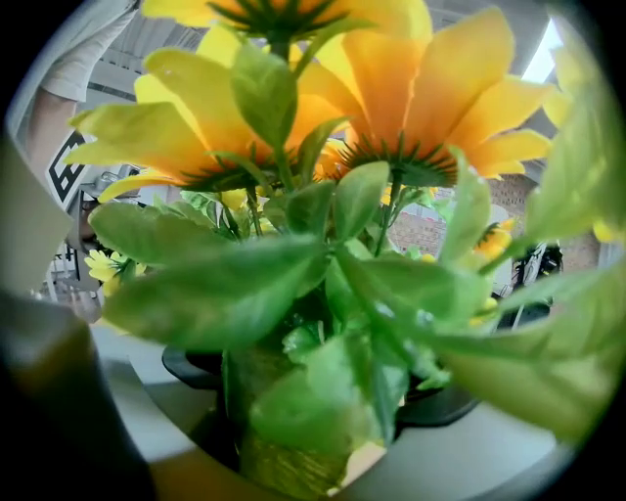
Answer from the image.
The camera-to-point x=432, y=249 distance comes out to 1.51 m.
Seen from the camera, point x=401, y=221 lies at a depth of 1.65 m.
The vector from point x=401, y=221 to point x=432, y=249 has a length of 0.51 m.
